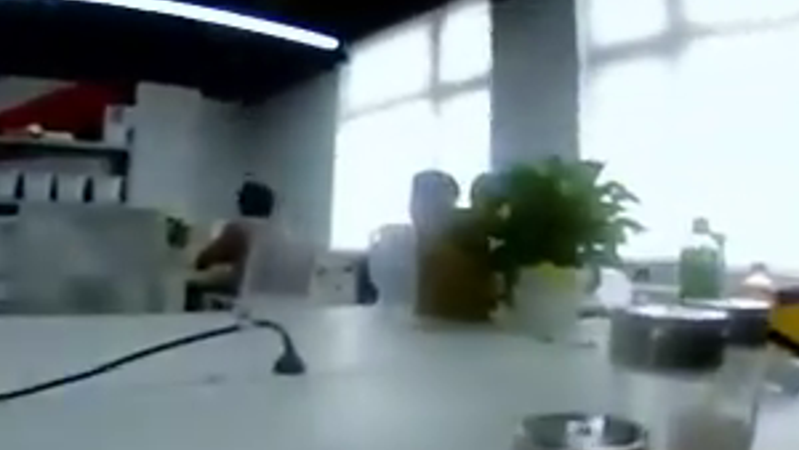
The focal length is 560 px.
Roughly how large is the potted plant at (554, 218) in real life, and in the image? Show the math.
Real size ≈ 34.0 cm
Edge pixels: (500, 297), (592, 163)
Size in the image = sqrt((592 - 500)^2 + (297 - 163)^2) = 163 px
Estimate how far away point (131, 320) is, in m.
0.983
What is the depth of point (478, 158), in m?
3.484
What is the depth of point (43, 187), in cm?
428.7
